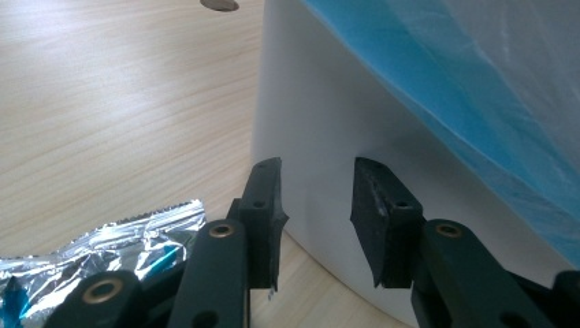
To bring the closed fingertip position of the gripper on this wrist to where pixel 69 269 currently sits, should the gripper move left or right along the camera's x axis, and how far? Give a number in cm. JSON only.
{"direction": "left", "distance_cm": 10.6}

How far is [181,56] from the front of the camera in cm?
28.7

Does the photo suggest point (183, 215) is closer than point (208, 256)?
No

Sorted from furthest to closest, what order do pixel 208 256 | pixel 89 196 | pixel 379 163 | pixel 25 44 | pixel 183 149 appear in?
pixel 25 44 → pixel 183 149 → pixel 89 196 → pixel 379 163 → pixel 208 256

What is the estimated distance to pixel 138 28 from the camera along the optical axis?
12.12 inches

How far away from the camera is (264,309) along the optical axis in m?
0.151

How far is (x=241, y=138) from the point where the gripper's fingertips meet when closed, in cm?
12.8

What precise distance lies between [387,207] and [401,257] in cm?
1.4

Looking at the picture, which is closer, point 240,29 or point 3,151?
point 3,151

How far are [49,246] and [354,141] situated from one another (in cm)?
16.0

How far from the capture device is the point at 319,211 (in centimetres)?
14.9

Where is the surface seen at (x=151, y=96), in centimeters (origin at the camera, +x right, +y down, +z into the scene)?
(-11.3, -5.5, 24.0)

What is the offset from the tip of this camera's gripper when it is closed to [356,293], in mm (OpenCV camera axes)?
(28, 65, 53)

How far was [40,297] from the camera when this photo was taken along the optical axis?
121 mm

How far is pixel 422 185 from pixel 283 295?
10.1 centimetres

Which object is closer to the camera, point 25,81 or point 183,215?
point 183,215

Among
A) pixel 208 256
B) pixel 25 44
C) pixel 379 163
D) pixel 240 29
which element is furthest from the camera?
pixel 240 29

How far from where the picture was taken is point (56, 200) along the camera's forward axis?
6.56 inches

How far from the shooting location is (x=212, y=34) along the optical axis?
330 mm

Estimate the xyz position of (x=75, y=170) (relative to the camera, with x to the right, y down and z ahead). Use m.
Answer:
(-0.132, 0.004, 0.182)

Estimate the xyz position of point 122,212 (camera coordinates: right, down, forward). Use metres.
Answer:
(-0.097, 0.028, 0.170)

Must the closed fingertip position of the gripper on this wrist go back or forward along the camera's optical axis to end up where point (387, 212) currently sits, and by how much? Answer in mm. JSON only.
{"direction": "back", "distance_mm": 36}

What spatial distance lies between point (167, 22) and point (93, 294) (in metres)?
0.343

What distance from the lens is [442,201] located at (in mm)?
93

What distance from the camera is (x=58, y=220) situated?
0.159 m

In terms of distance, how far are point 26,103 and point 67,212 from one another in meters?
0.105

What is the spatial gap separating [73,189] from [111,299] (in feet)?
0.508
